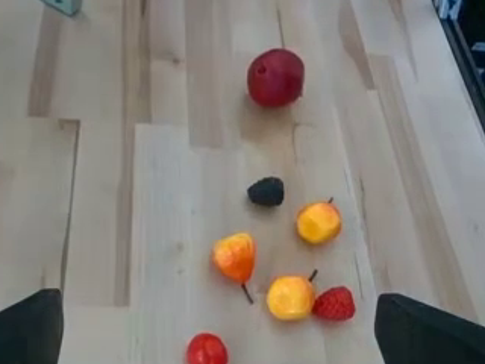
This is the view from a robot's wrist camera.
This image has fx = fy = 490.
In the gripper's forward direction, the gap from the tips to the red apple at x=275, y=75 measures 0.311 meters.
Centering the claw on the red apple at x=275, y=75 means moving it 0.067 meters right and 0.035 meters up.
The left/right displacement of the strawberry at x=332, y=307 relative to the tool tip is 0.092 meters right.
Along the tool axis, the strawberry at x=332, y=307 sits beyond the tool tip by 0.191 meters.
